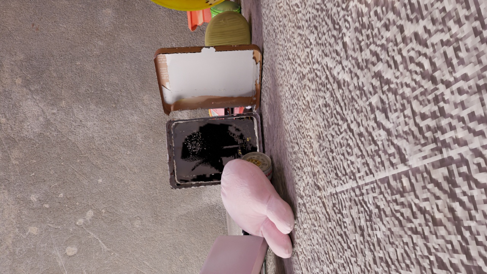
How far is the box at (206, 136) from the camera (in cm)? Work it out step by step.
Opposite edges: (208, 46), (208, 186)
Actual size ≈ 25.5 cm
Apparent size = 186 - 46 = 140 px
Focal length ≈ 350 px
Distance = focal length × actual size / apparent size = 350 × 25.5 / 140 = 63.8 cm
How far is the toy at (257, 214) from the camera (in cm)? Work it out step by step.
Opposite edges: (223, 167), (291, 254)
Actual size ≈ 15.9 cm
Apparent size = √((291 - 223)² + (254 - 167)²) = 110 px
Distance = focal length × actual size / apparent size = 350 × 15.9 / 110 = 50.6 cm
